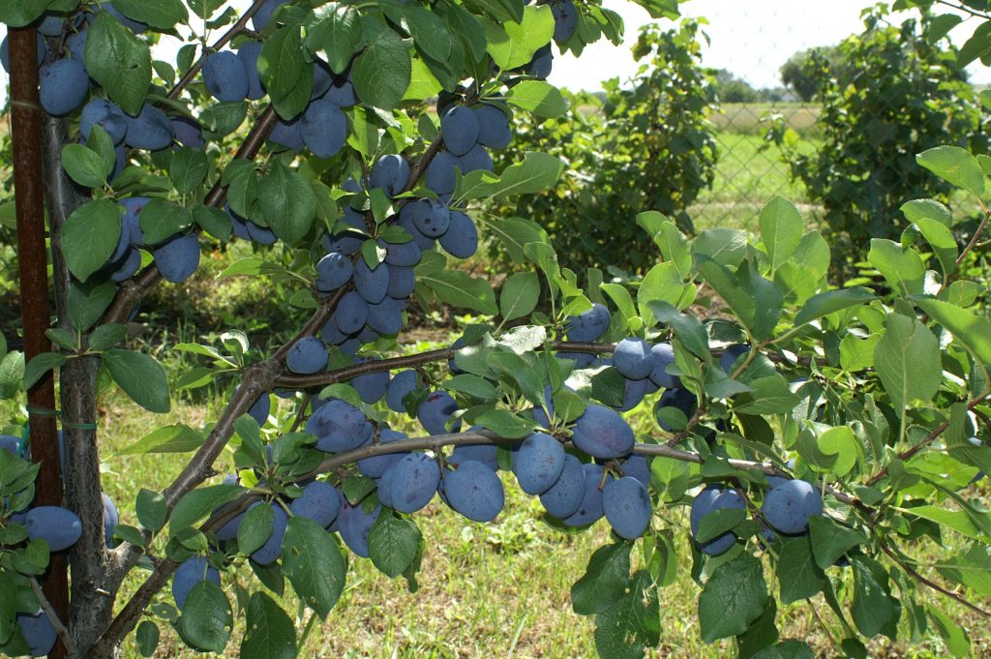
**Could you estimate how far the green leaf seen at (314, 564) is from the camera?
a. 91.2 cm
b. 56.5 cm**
a.

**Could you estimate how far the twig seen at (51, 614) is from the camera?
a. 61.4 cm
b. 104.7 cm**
b.

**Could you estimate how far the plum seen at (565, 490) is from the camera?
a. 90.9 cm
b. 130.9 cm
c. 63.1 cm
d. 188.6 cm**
a.

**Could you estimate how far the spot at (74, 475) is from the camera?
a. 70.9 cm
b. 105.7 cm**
b.

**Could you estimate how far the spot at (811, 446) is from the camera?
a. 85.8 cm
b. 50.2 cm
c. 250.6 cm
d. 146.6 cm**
a.

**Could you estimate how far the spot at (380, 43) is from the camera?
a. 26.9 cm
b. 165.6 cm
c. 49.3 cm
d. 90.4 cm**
d.

